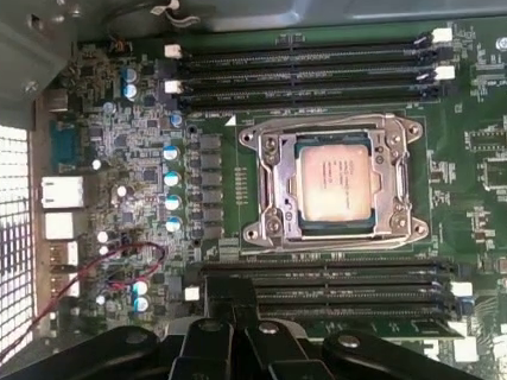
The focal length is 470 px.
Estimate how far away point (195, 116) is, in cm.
27.7
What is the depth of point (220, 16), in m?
0.262
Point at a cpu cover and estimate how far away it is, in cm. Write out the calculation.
Pixel: (274, 183)
Opposite edges: (331, 118), (335, 240)
Size in the image = √((335 - 331)² + (240 - 118)²) = 122 px
Actual size ≈ 6.9 cm
Depth = focal length × actual size / size in the image = 470 × 6.9 / 122 = 26.6 cm
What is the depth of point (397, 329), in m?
0.242
